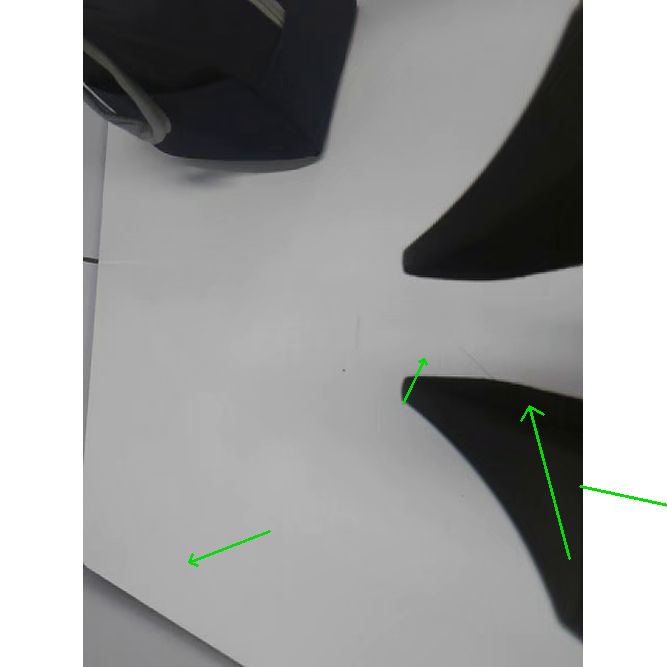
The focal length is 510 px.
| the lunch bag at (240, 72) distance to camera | 37.7 cm. |
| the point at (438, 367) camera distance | 37.2 cm. |
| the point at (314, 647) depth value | 43.0 cm. |
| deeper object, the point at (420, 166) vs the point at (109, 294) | The point at (109, 294). |
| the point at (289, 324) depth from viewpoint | 46.3 cm. |
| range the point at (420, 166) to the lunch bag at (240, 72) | 14.9 cm. |
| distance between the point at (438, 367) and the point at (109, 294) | 45.8 cm. |
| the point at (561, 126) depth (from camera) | 6.0 cm. |
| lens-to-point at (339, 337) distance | 42.7 cm. |
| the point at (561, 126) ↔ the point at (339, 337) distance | 36.8 cm. |
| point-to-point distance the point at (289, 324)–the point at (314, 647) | 27.2 cm. |
